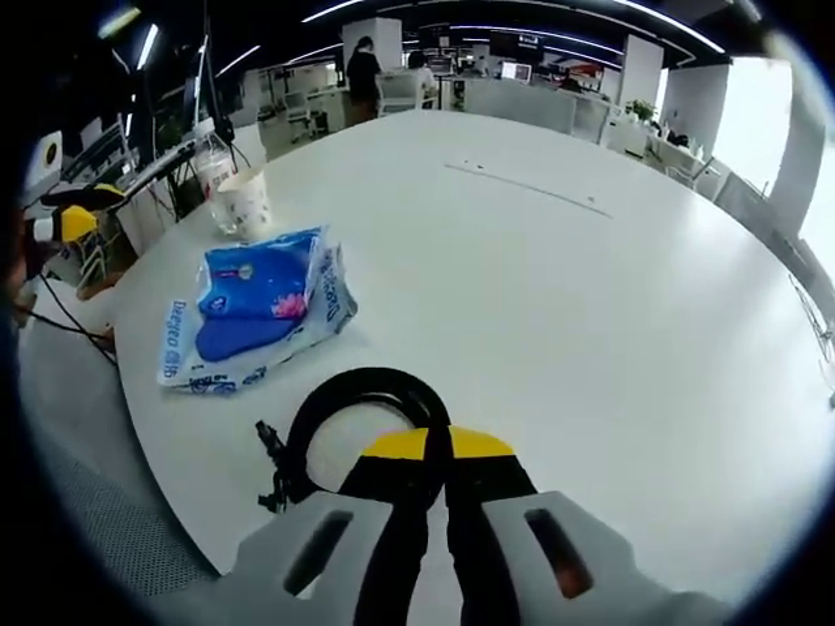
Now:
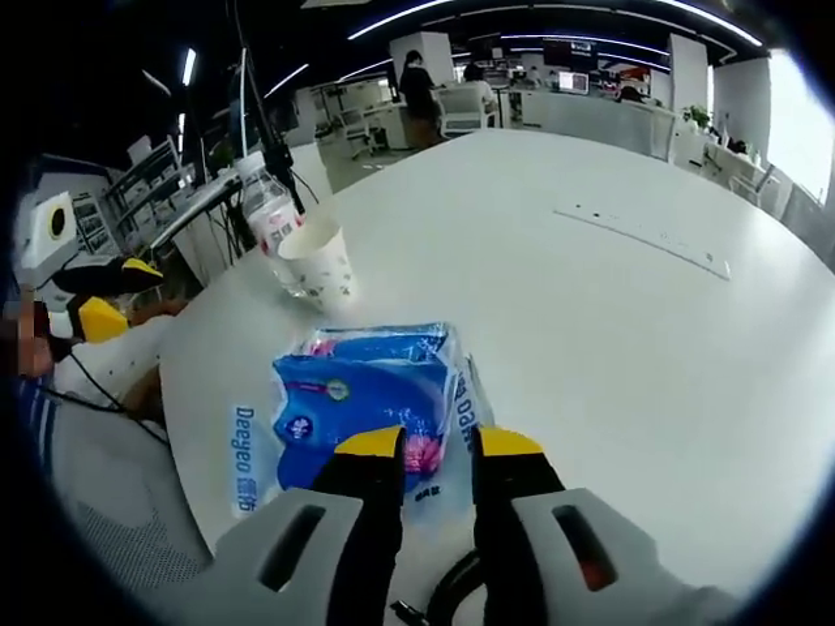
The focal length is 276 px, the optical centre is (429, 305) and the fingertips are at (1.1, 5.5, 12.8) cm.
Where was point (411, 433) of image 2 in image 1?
[288, 294]
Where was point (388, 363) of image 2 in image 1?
[281, 246]
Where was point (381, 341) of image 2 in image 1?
[280, 240]
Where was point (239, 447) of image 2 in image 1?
[171, 327]
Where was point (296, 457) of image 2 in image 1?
[213, 327]
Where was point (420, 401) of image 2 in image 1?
[298, 269]
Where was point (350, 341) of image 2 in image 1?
[260, 243]
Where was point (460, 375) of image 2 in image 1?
[327, 251]
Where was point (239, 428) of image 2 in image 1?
[173, 314]
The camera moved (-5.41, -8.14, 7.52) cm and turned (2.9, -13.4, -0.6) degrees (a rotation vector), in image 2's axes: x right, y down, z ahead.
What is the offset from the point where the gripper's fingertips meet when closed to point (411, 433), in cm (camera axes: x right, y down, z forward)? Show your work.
Same point in image 1: (288, 294)
Lens distortion: too large to triangulate
Depth ~ 15.7 cm
Right of the camera ~ -1.1 cm
Down from the camera ~ 7.9 cm
From the fingertips = (right, down, depth) - fingertips = (-1.1, 7.9, 15.7) - (1.1, 5.5, 12.8) = (-2.2, 2.4, 2.9) cm
Would the fingertips close on that exact spot? no
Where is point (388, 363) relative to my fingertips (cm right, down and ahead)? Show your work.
Same point in image 1: (281, 246)
Lens distortion: too large to triangulate
Depth ~ 17.7 cm
Right of the camera = (x - centre x) * depth / focal length = (388 - 429) * 17.7 / 276 = -2.6 cm
Down from the camera = (y - centre y) * depth / focal length = (363 - 305) * 17.7 / 276 = 3.7 cm
From the fingertips = (right, down, depth) - fingertips = (-2.6, 3.7, 17.7) - (1.1, 5.5, 12.8) = (-3.7, -1.8, 4.9) cm
Would the fingertips close on that exact spot? no
